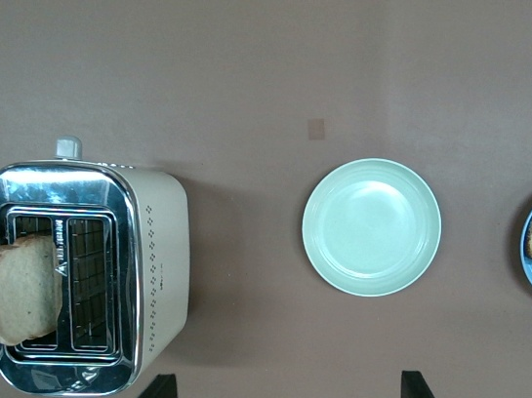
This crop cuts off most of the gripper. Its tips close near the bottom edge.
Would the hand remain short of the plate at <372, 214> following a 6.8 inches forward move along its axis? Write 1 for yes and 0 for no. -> 1
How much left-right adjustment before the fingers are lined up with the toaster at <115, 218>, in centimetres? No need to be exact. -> Left: 19 centimetres.
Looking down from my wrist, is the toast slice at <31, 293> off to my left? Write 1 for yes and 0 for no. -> 1
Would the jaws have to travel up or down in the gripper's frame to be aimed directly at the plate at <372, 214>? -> Up.
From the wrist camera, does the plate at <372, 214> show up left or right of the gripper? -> Right.
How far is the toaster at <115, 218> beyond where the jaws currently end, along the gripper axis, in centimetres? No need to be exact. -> 22 centimetres.
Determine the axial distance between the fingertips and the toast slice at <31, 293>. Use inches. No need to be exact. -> 8 inches.
